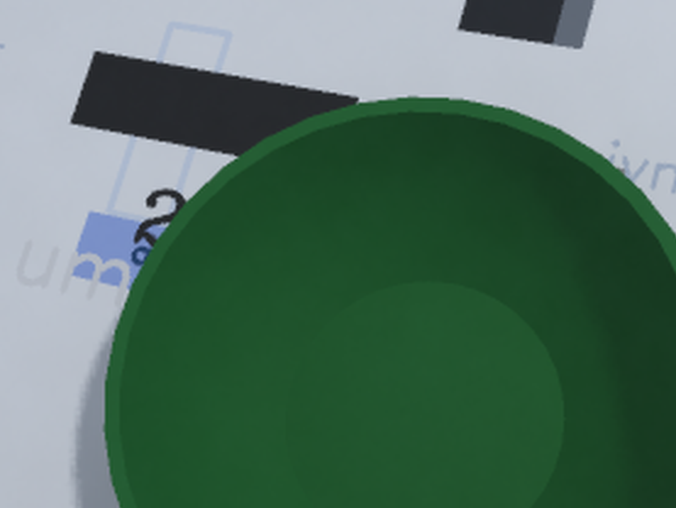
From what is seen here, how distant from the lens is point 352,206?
219 mm

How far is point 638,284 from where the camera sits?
193 mm

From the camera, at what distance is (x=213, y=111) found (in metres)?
0.253

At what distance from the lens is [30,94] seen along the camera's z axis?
0.874ft

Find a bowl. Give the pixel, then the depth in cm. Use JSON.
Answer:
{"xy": [411, 404], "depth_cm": 21.6}

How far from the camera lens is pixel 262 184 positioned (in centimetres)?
21.0

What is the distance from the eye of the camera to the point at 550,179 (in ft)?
0.659

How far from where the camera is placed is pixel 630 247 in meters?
0.192

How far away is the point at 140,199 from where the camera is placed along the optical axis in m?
0.250
